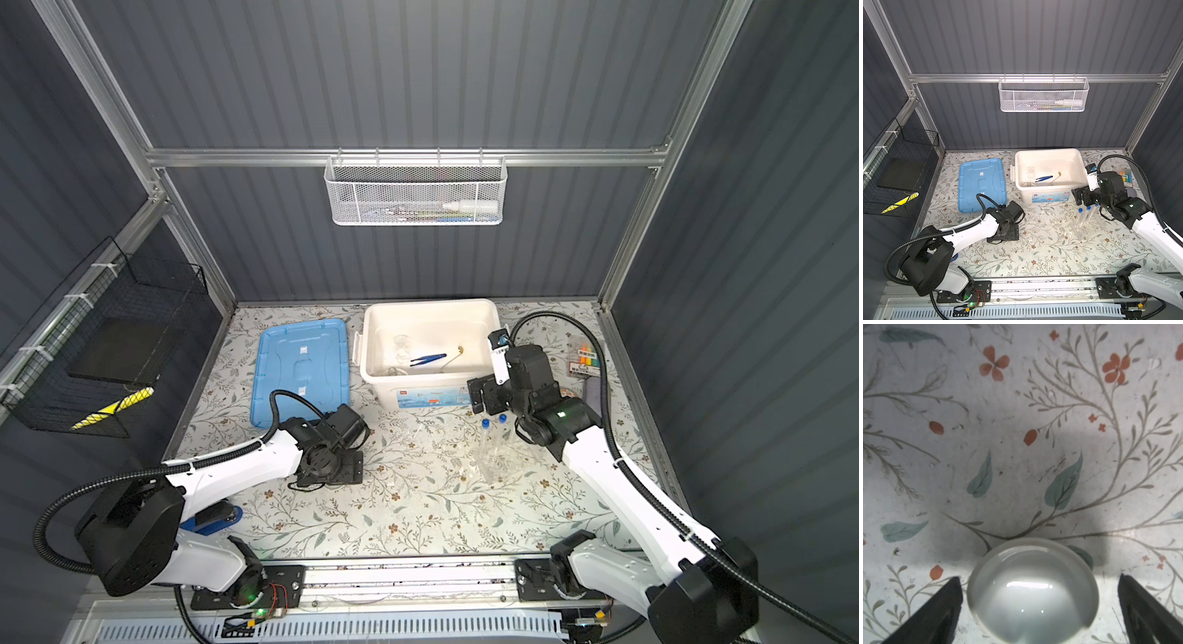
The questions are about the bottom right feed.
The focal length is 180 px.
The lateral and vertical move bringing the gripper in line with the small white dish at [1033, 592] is 3 millimetres left and 8 millimetres down.
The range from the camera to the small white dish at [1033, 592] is 101 millimetres.
